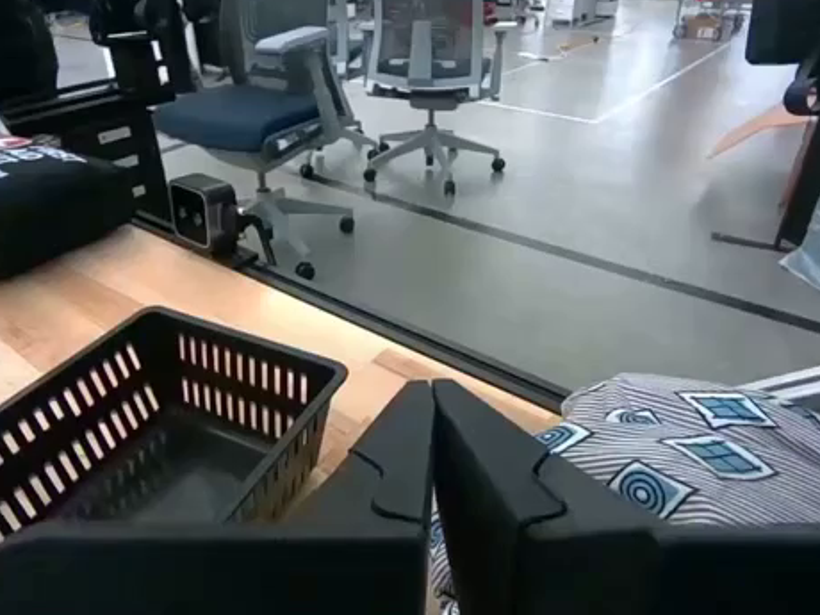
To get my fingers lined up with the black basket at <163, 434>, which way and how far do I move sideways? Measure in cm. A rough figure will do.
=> Left by 11 cm
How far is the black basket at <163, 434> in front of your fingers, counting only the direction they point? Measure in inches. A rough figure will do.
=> About 6 in
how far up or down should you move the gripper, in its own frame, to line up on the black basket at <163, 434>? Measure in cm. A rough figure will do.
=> Down by 10 cm
